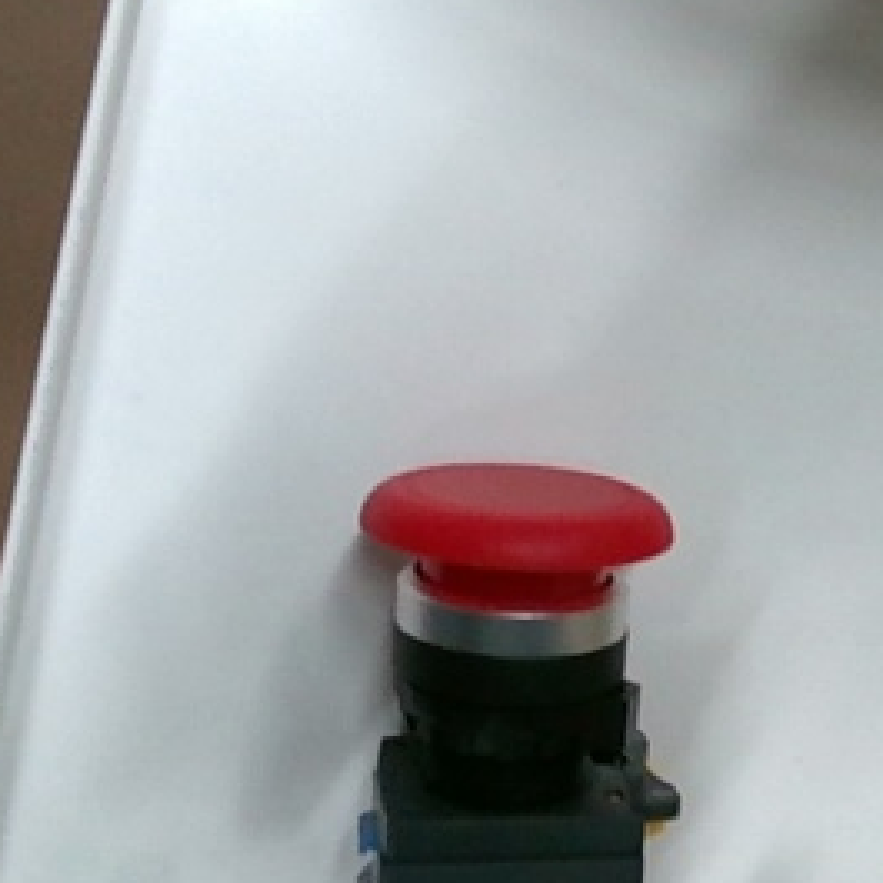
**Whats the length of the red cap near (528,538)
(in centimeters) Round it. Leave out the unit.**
4

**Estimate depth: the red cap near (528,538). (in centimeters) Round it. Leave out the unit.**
15

